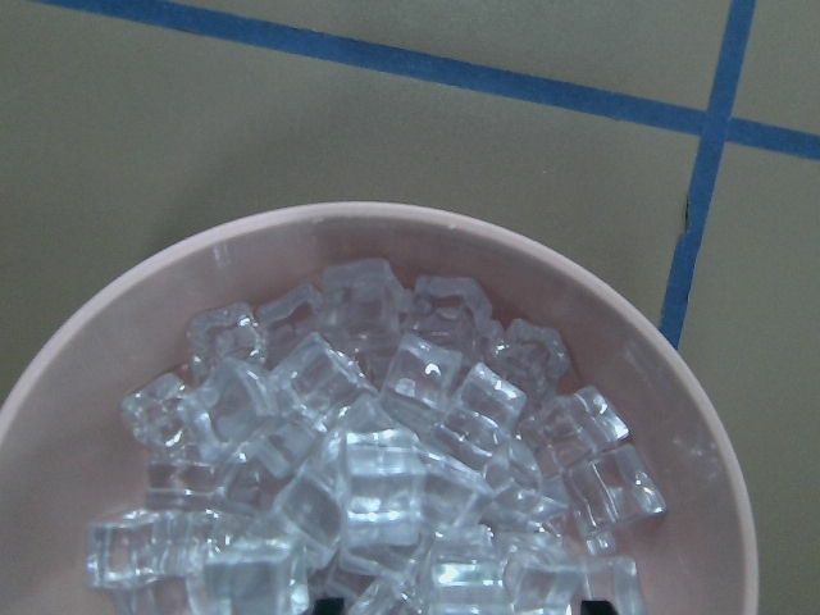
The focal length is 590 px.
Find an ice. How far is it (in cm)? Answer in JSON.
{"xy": [226, 332], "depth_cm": 18.9}
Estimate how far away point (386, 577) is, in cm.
18.7
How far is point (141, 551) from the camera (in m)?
0.187
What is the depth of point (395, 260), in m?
0.185
